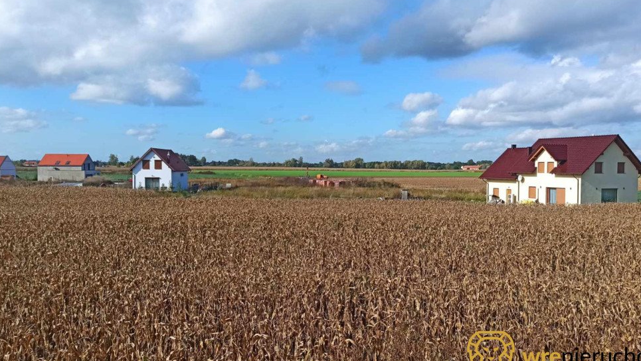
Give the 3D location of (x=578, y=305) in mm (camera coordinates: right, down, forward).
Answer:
(3939, 1910, 7212)

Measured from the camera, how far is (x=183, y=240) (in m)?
14.4

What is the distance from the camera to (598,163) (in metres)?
37.0

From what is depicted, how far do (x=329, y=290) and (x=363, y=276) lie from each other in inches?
55.0

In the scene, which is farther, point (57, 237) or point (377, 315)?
point (57, 237)

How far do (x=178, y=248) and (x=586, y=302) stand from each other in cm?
979

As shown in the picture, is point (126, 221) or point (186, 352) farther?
point (126, 221)

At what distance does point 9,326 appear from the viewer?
6346mm

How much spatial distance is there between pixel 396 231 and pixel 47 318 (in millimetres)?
11287

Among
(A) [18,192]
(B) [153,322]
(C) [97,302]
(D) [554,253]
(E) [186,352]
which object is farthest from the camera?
(A) [18,192]

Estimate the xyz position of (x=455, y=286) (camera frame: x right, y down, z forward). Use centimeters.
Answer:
(227, 179, 802)

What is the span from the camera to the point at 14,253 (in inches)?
477

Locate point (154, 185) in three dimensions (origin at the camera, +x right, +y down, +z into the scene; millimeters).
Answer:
(-20355, 591, 60103)

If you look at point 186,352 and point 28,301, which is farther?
point 28,301

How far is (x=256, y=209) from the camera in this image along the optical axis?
970 inches

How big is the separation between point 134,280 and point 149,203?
75.6 ft

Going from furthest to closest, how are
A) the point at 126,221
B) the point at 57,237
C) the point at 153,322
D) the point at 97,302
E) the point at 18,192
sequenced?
1. the point at 18,192
2. the point at 126,221
3. the point at 57,237
4. the point at 97,302
5. the point at 153,322

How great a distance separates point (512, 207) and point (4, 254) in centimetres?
2495

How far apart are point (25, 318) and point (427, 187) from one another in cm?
6376

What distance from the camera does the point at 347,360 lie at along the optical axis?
504cm

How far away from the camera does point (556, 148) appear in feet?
129

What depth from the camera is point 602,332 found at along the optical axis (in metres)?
5.89

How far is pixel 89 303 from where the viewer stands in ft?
24.7
